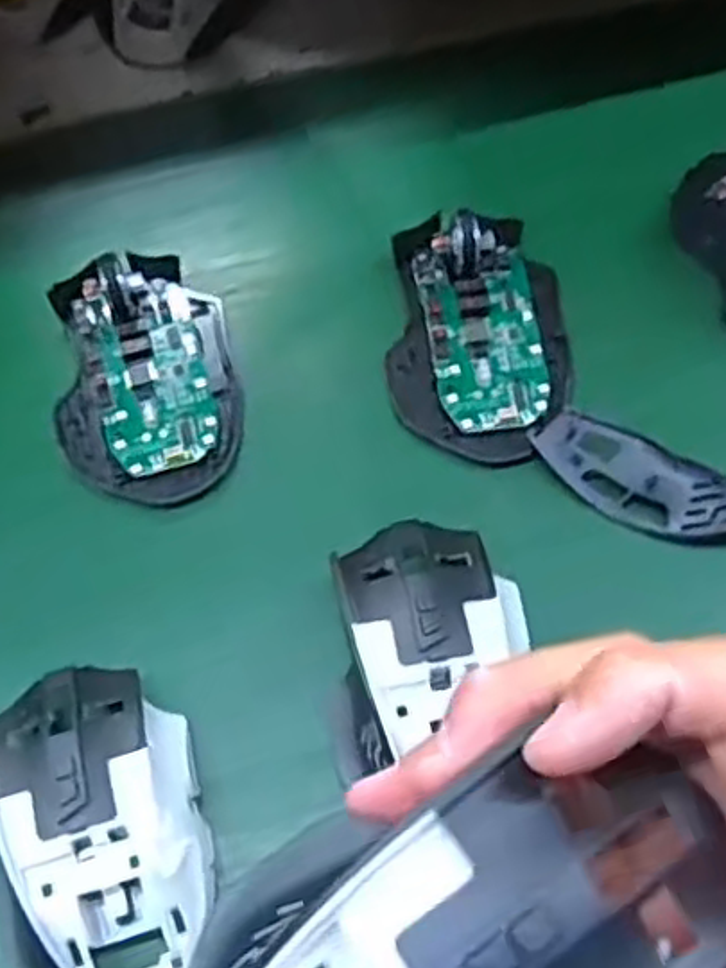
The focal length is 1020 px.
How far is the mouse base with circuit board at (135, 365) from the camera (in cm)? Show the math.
Edges: (150, 255), (150, 509)
True size ≈ 10.4 cm
Size in pixels = 509 - 255 = 254 px
Distance from the camera = focal length * true size / size in pixels = 1020 * 10.4 / 254 = 41.8 cm
